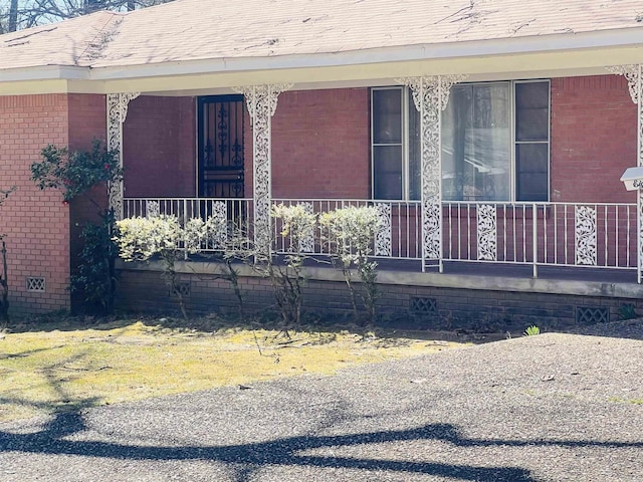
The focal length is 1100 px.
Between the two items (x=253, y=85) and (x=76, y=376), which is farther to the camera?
(x=253, y=85)

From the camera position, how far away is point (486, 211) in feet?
40.2

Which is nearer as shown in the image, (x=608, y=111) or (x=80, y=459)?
(x=80, y=459)

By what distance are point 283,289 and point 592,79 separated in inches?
171

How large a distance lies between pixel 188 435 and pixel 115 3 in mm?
28022

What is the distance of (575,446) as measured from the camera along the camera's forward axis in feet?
21.7

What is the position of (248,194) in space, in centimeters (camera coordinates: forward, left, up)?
(1542, 102, 66)

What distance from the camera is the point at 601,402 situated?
7.72 metres

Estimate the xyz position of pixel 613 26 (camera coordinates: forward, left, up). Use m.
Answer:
(10.59, -2.81, 2.07)

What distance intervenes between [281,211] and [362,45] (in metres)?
2.05

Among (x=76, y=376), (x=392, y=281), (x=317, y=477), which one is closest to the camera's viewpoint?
(x=317, y=477)

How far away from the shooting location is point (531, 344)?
992cm

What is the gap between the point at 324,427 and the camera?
23.9 ft

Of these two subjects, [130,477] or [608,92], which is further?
[608,92]

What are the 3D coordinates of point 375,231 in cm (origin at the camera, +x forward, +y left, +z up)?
(1196, -58, 10)

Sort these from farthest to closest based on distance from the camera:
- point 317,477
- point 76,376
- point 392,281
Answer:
point 392,281 > point 76,376 > point 317,477

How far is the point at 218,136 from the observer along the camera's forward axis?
1620 cm

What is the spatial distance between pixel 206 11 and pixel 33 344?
6.63 meters

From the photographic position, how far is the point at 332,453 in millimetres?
6660

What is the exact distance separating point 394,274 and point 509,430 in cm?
551

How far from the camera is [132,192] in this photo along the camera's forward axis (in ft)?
50.3

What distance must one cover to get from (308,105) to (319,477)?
361 inches

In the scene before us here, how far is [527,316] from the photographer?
11.7m
